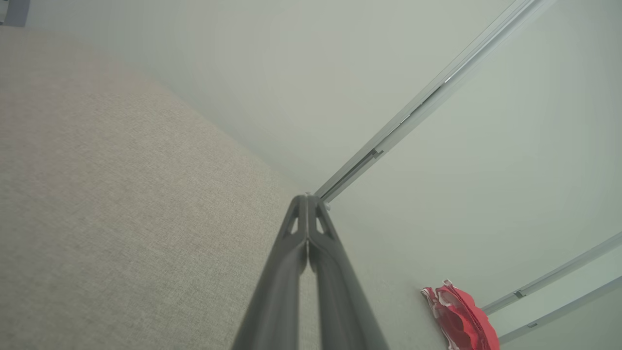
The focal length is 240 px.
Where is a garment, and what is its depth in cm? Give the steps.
Position in the image: (459, 318)
Edge pixels: (441, 328), (481, 309)
Apparent size = √((481 − 441)² + (328 − 309)²) = 44 px
True size ≈ 8.5 cm
Distance = focal length × true size / apparent size = 240 × 8.5 / 44 = 46.4 cm
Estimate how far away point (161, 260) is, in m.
0.184
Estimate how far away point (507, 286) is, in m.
1.124
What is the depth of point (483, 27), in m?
0.607
